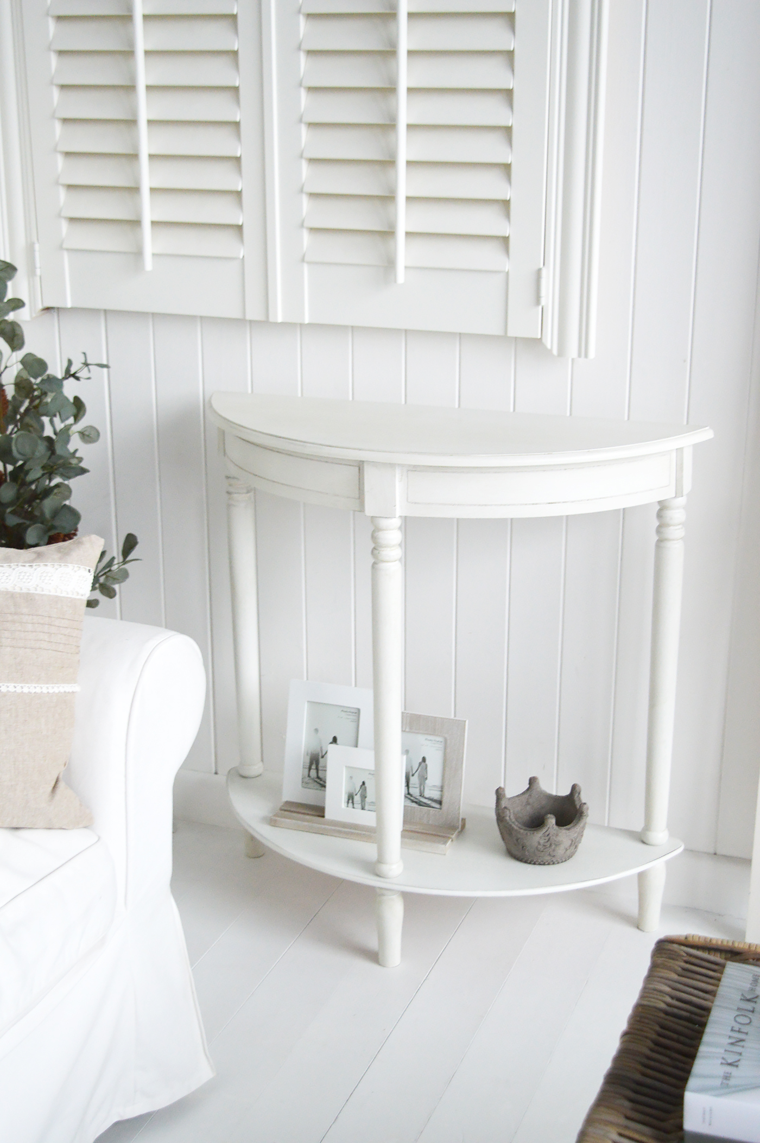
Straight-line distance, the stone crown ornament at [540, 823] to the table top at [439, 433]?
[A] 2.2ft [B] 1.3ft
[A]
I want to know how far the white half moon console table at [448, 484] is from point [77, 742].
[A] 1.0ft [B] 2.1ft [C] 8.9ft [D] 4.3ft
[B]
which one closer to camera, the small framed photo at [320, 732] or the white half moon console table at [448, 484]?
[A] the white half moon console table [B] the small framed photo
[A]
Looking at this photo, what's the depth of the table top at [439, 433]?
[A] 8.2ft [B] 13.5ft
[A]
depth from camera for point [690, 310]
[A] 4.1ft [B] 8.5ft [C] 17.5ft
[B]
